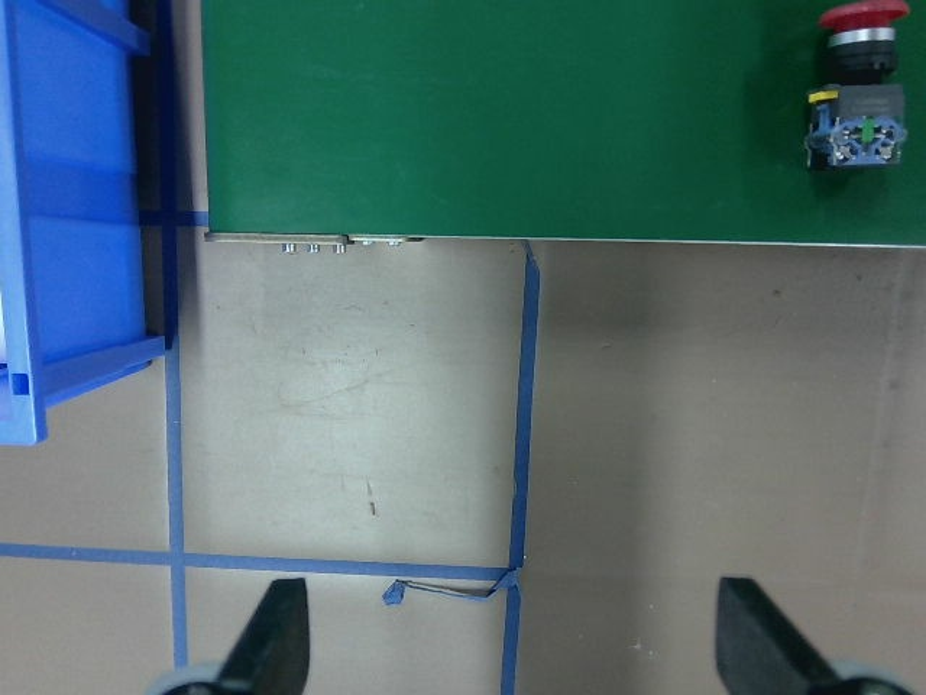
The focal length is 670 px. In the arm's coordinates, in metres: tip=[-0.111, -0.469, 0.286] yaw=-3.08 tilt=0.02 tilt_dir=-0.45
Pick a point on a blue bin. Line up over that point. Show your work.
Blue bin: pixel (73, 326)
Going straight down, the gripper lands at: (494, 389)
Offset right in the image ≈ -0.228 m
Offset up in the image ≈ 0.054 m
Image right, in the arm's axes = (cos(yaw), sin(yaw)) = (cos(-3.08), sin(-3.08)) = (-0.998, -0.062)
Image up, in the arm's axes = (-sin(yaw), cos(yaw)) = (0.062, -0.998)
Move = offset right × image right + offset up × image up = -0.228 × (-0.998, -0.062) + 0.054 × (0.062, -0.998) = (0.231, -0.040) m
Goal = tip + move = (-0.111, -0.469) + (0.231, -0.040) = (0.120, -0.509) m
Distance to move = √(0.231² + (-0.040)²) = 0.234 m
Lined up already (within 0.02 m)? 0.234 ≥ 0.02, so no
